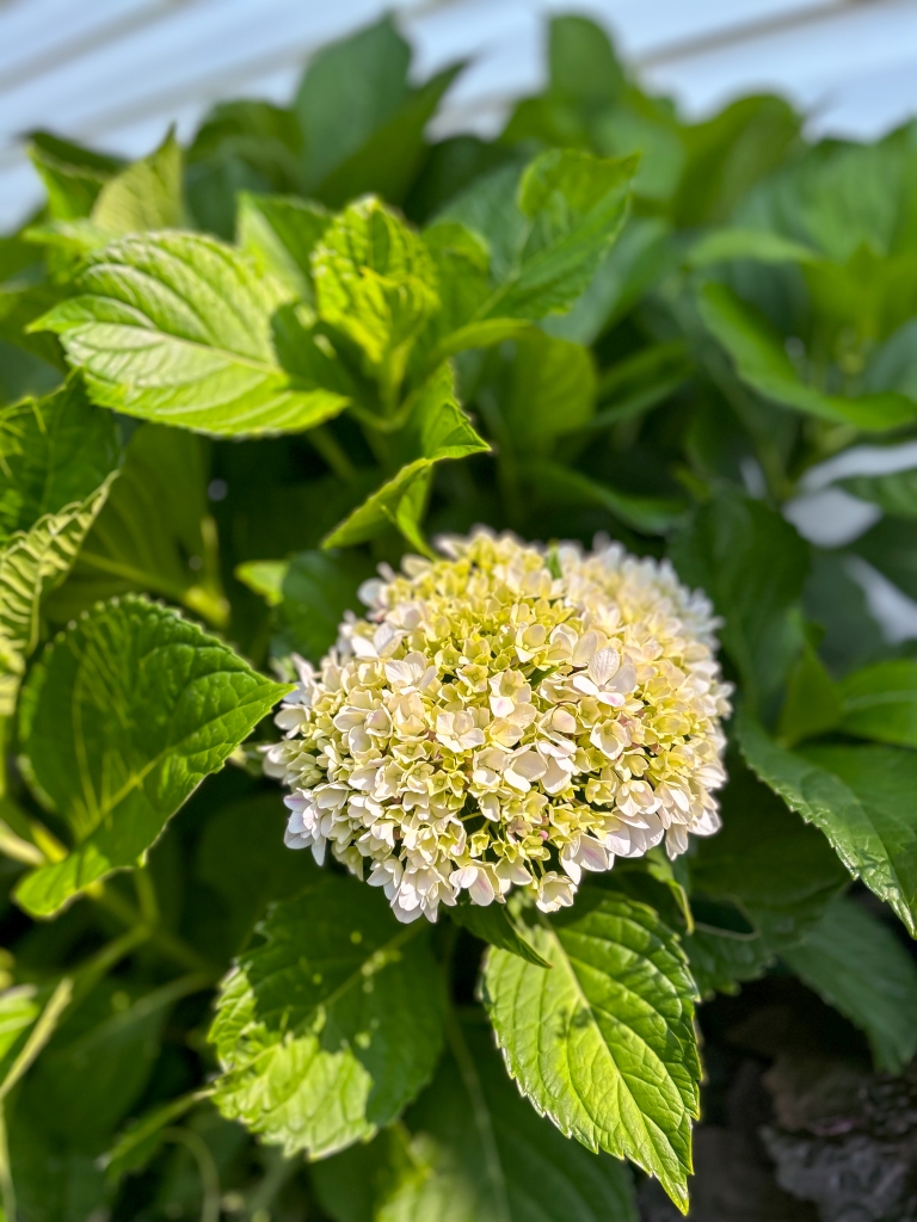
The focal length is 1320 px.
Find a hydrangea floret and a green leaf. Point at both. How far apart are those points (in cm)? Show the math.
Hydrangea floret: at (508, 723), depth ≈ 40.4 cm
Green leaf: at (604, 1034), depth ≈ 43.2 cm
Gap in the image plane ≈ 10.9 cm
Depth gap = 43.2 - 40.4 = 2.8 cm
Straight-line distance = √(gap in the image plane² + depth gap²) = √(10.9² + 2.8²) = 11.3 cm
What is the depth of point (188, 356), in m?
0.498
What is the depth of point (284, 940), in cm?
46.9
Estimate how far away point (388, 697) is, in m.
0.409
